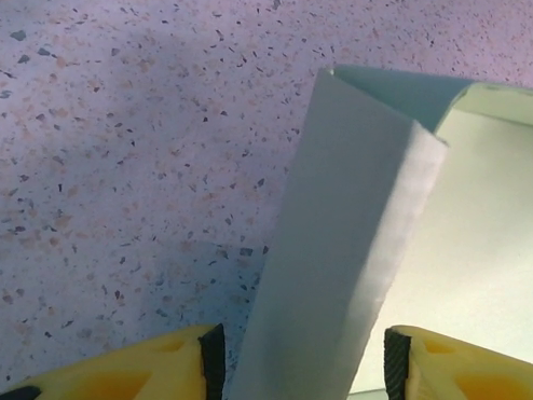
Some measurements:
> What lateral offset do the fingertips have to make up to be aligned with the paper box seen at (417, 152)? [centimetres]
Looks like 1.6 centimetres right.
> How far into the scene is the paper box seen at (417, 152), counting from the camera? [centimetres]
Depth: 5.9 centimetres.
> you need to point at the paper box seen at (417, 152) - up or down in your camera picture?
Camera frame says up.
